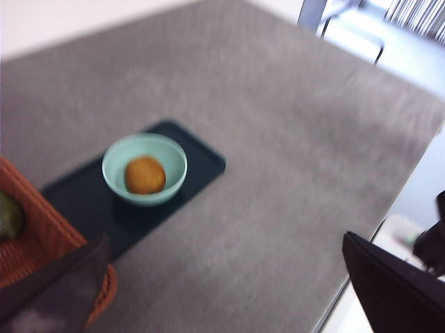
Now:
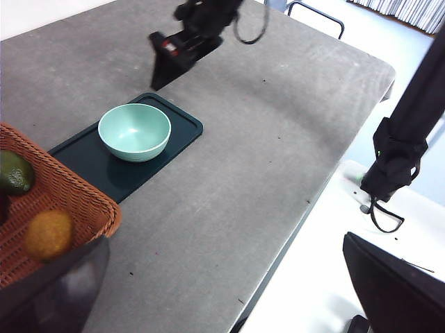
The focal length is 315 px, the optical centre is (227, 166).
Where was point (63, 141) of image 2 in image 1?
[66, 173]
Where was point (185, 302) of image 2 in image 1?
out of view
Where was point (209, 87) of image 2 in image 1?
[236, 116]
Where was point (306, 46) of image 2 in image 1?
[347, 73]
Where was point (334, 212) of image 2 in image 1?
hidden
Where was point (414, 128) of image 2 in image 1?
out of view
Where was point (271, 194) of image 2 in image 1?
[302, 255]
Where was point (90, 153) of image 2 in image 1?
[94, 190]
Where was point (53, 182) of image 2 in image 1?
[44, 230]
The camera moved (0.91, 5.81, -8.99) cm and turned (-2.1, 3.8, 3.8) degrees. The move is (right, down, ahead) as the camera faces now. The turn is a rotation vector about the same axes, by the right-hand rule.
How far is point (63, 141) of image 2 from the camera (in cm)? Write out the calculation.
Match in image 1: (66, 173)
Lens distortion: small
With the camera's turn undone = (66, 173) rotated by (2.1, -3.8, -3.8) degrees = (39, 173)
Disparity in y = 173 - 141 = 32 px
Pixels from centre = 173 - 166 = 7 px
Depth = (focal length * move down - pixels from centre * move ahead) / disparity = (315 * 5.81 - 7 * (-8.99)) / 32 = (1830.15 - (-62.93)) / 32 = 1893.08 / 32 = 59.2 cm
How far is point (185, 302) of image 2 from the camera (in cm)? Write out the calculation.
Match in image 1: out of view, so can't triangulate
Depth ~ 43.4 cm
